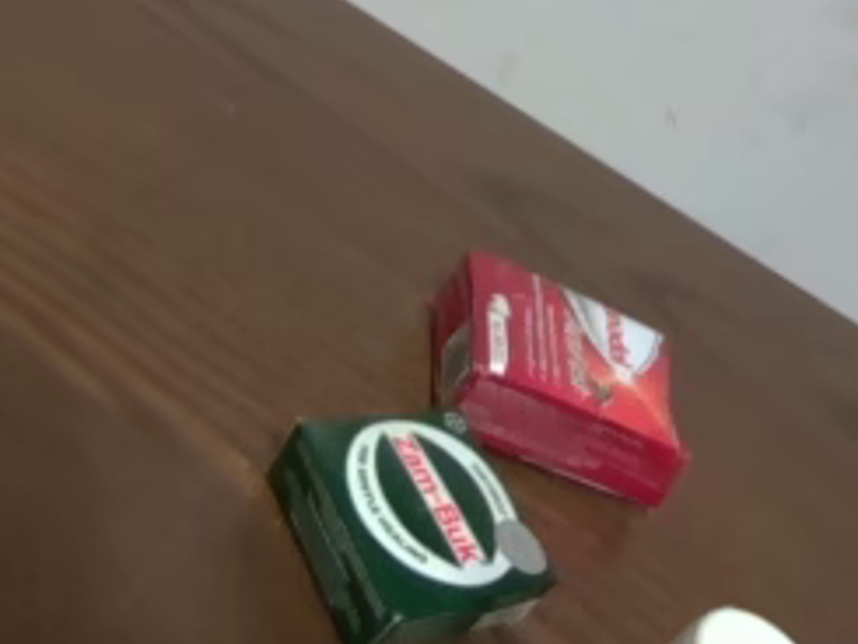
What is the distance between the camera and the red box located at (548,362)? [centimeters] -> 38.5 centimeters
depth of the green box located at (425,554)
[centimeters] -> 30.1 centimeters
length the red box located at (548,362) please
[centimeters] -> 9.2 centimeters
4.6 centimeters wide hole, the green box located at (425,554) pass or not
True or false? -> false
